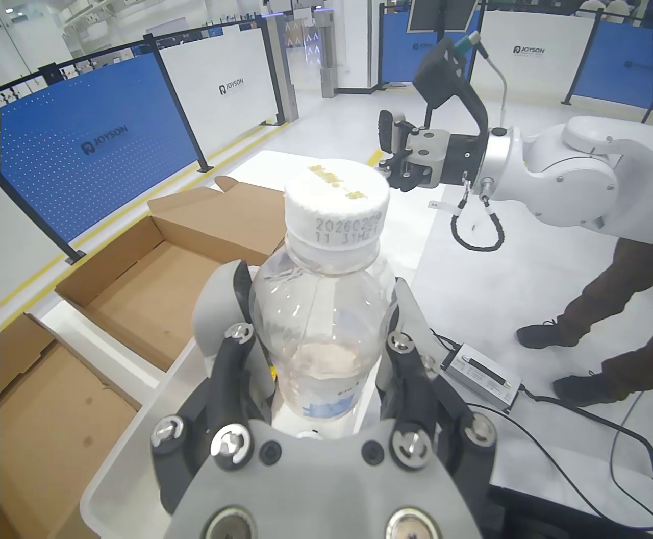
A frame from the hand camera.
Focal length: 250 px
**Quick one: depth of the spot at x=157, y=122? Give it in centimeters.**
About 208.5cm.

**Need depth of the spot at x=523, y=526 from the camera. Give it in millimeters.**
About 504mm.

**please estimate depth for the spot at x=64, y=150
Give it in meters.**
About 1.597m.

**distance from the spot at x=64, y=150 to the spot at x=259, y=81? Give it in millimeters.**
About 2209mm.

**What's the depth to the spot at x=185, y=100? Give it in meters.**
About 2.205m.

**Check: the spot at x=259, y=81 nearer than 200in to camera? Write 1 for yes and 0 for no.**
1

